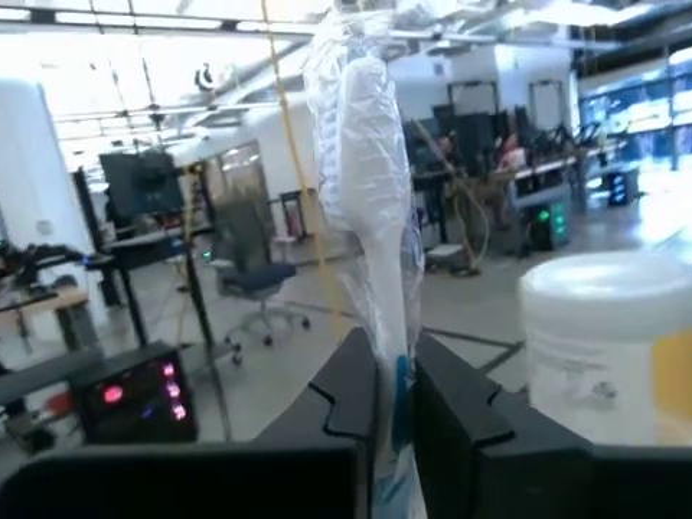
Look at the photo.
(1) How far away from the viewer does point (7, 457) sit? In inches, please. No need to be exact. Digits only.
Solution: 93
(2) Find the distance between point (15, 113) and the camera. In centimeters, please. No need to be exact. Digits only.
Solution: 385
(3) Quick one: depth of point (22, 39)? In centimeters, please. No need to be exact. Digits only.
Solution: 388
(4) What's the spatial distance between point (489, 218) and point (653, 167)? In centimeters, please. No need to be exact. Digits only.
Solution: 204
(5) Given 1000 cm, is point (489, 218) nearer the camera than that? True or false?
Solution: true
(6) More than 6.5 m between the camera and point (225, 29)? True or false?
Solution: false
